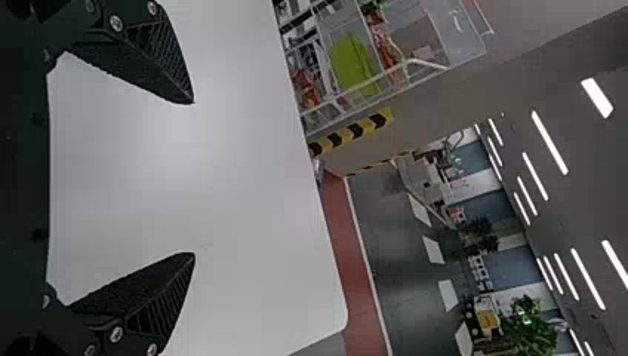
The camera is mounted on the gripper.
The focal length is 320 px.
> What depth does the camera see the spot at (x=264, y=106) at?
I'd say 0.597 meters.
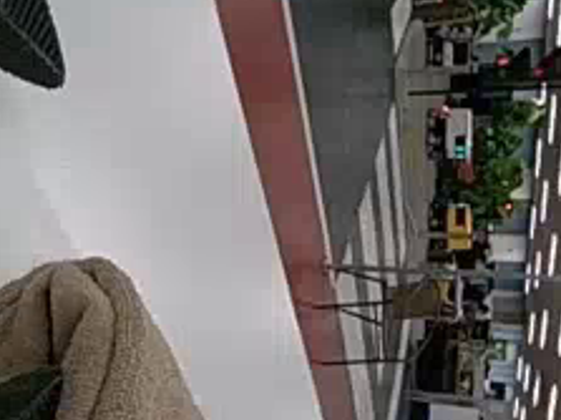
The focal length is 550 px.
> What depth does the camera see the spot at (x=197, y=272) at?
I'd say 0.379 meters.
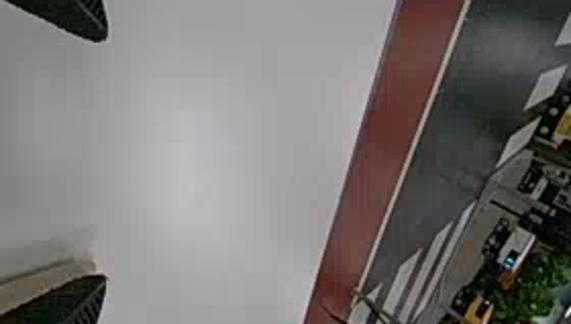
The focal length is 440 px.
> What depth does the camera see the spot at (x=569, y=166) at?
I'd say 7.738 meters.
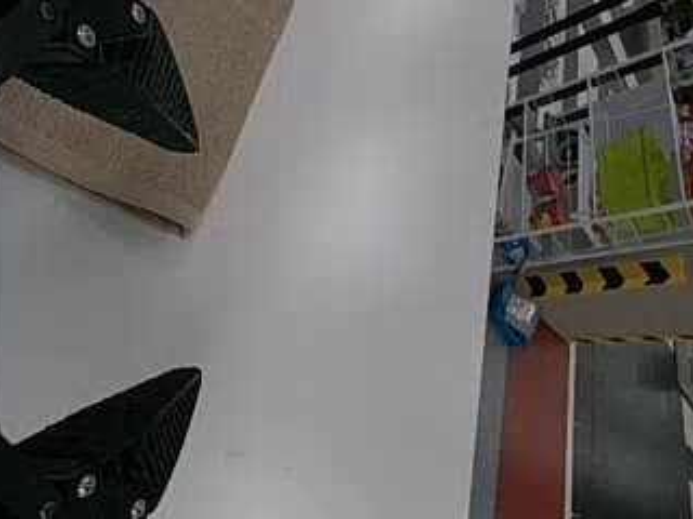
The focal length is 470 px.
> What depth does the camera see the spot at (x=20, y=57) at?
I'd say 0.120 meters.
